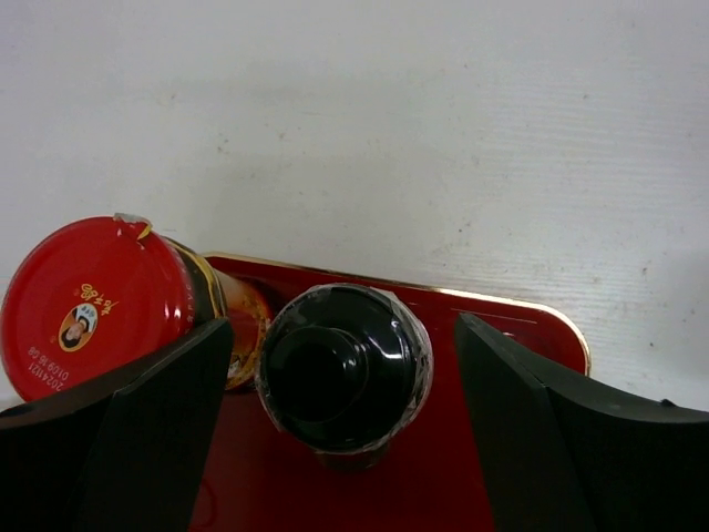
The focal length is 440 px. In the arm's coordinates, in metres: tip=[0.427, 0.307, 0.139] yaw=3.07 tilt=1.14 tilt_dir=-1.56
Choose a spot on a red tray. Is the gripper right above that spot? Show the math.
Red tray: pixel (264, 484)
Spot straight below the gripper: (341, 326)
Error right in the image ~ -0.070 m
Error up in the image ~ -0.075 m
Image right, in the arm's axes = (cos(yaw), sin(yaw)) = (cos(3.07), sin(3.07)) = (-0.997, 0.072)
Image up, in the arm's axes = (-sin(yaw), cos(yaw)) = (-0.072, -0.997)
Move = error right * image right + error up * image up = -0.070 * (-0.997, 0.072) + (-0.075) * (-0.072, -0.997) = (0.075, 0.070) m
New position = tip + move = (0.427, 0.307) + (0.075, 0.070) = (0.502, 0.377) m
Distance to move = sqrt(0.075**2 + 0.070**2) = 0.103 m
Lined up (within 0.02 m)? 0.103 >= 0.02, so no
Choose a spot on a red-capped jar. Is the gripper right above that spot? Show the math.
Red-capped jar: pixel (106, 290)
Spot straight below the gripper: (341, 326)
Error right in the image ~ -0.069 m
Error up in the image ~ 0.009 m
Image right, in the arm's axes = (cos(yaw), sin(yaw)) = (cos(3.07), sin(3.07)) = (-0.997, 0.072)
Image up, in the arm's axes = (-sin(yaw), cos(yaw)) = (-0.072, -0.997)
Move = error right * image right + error up * image up = -0.069 * (-0.997, 0.072) + 0.009 * (-0.072, -0.997) = (0.068, -0.014) m
New position = tip + move = (0.427, 0.307) + (0.068, -0.014) = (0.495, 0.293) m
Distance to move = sqrt(0.068**2 + (-0.014)**2) = 0.069 m
Lined up (within 0.02 m)? 0.069 >= 0.02, so no
